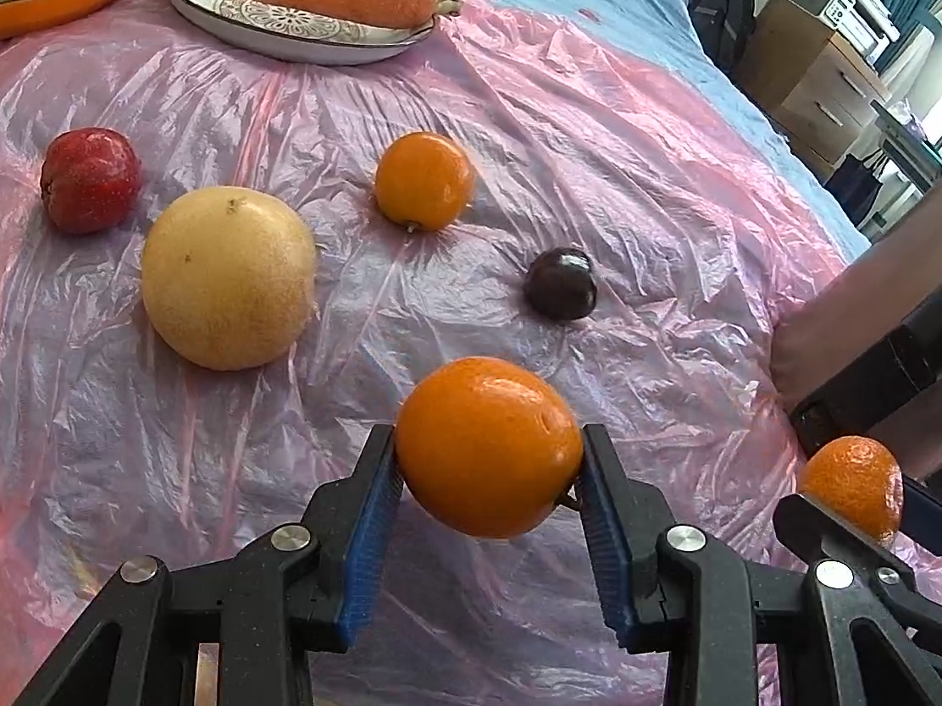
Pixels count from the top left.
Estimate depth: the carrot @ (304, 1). 25.6 cm
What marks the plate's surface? The plate has a dark, ornate decorative pattern on a pale background.
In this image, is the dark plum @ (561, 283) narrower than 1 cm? No
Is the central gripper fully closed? No, partly open around an object
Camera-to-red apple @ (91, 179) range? 11.8 cm
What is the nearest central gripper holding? An orange fruit
